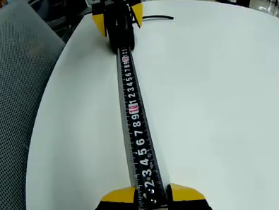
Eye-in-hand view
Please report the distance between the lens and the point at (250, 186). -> ~0.105 metres
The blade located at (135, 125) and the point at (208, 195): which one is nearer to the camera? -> the point at (208, 195)
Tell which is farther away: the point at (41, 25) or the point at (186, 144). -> the point at (41, 25)
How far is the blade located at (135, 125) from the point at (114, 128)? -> ~0.030 metres
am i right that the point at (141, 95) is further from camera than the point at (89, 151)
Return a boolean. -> true
